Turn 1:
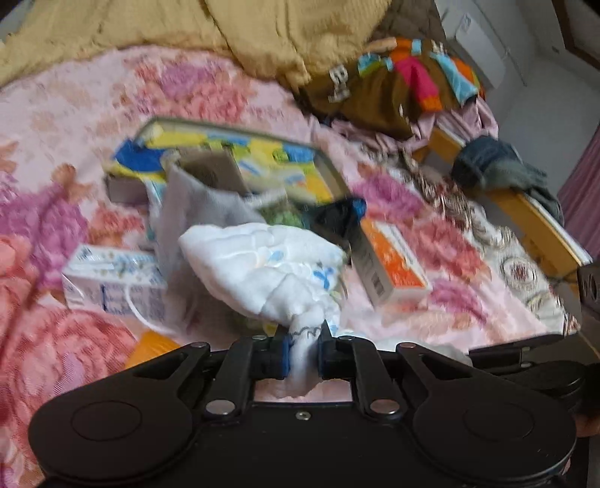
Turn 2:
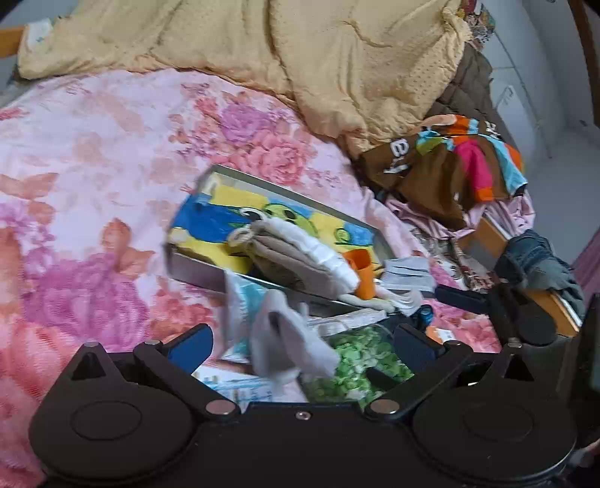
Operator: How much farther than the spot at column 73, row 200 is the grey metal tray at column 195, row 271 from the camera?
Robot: about 0.084 meters
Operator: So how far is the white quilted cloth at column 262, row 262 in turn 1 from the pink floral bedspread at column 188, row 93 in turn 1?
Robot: about 0.573 meters
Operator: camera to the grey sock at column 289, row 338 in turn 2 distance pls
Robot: about 0.193 meters
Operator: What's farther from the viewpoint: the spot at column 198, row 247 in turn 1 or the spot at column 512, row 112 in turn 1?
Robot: the spot at column 512, row 112 in turn 1
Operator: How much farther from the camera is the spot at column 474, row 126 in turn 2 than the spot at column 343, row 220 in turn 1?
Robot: 0.311 meters
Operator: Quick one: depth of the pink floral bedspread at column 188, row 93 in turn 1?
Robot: about 0.515 meters
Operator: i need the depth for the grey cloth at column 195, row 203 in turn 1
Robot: about 0.169 meters
